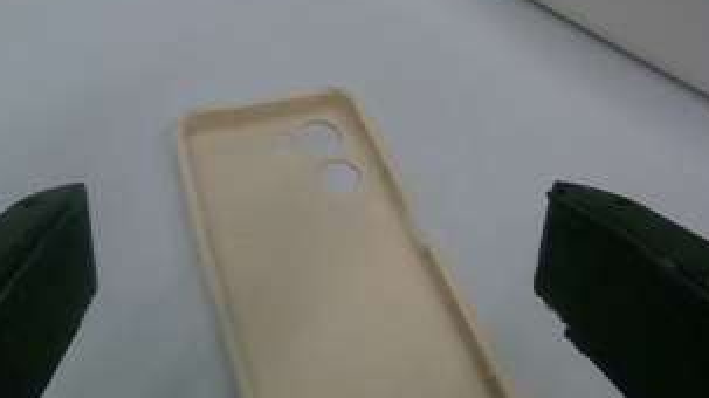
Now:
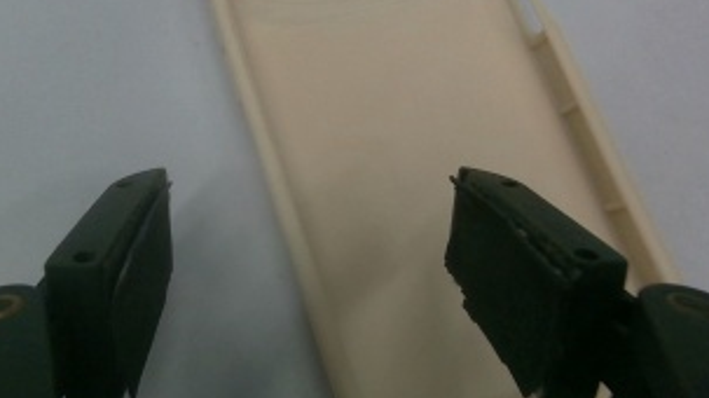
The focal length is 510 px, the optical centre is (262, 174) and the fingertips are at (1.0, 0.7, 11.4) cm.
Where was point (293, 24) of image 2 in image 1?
[251, 239]
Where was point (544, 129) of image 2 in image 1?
[437, 320]
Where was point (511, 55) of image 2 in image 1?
[406, 260]
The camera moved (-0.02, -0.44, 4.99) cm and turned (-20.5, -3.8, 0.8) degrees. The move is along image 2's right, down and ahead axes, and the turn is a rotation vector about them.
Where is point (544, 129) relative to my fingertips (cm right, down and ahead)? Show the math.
In image 1: (437, 320)
Lens distortion: small
Without the rotation = (437, 320) rotated by (20.5, 3.8, -0.8) degrees = (470, 132)
Parallax in x = 470 − 544 = -74 px
Pixels from centre = 470 − 262 = 208 px
Depth = (focal length × move right − pixels from centre × move ahead) / parallax = (510 × (-0.02) − 208 × 4.99) / (-74) = (-10.2 − 1037.92) / (-74) = -1048.12 / (-74) = 14.2 cm
Right of the camera = (x − centre x) × depth / focal length = (544 − 262) × 14.2 / 510 = 7.9 cm
Down from the camera = (y − centre y) × depth / focal length = (129 − 174) × 14.2 / 510 = -1.3 cm
Offset = (right, down, depth) − fingertips = (7.9, -1.3, 14.2) − (1.0, 0.7, 11.4) = (6.9, -2.0, 2.8) cm
If I closed now, would that point be between the fingertips? no
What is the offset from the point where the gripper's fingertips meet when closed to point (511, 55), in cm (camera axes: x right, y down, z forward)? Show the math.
In image 1: (406, 260)
Lens distortion: small
Without the rotation = (406, 260) rotated by (20.5, 3.8, -0.8) degrees = (444, 73)
Parallax in x = 444 − 511 = -67 px
Pixels from centre = 444 − 262 = 182 px
Depth = (focal length × move right − pixels from centre × move ahead) / parallax = (510 × (-0.02) − 182 × 4.99) / (-67) = (-10.2 − 908.18) / (-67) = -918.38 / (-67) = 13.7 cm
Right of the camera = (x − centre x) × depth / focal length = (511 − 262) × 13.7 / 510 = 6.7 cm
Down from the camera = (y − centre y) × depth / focal length = (55 − 174) × 13.7 / 510 = -3.2 cm
Offset = (right, down, depth) − fingertips = (6.7, -3.2, 13.7) − (1.0, 0.7, 11.4) = (5.7, -3.9, 2.3) cm
If I closed now, would that point be between the fingertips? no
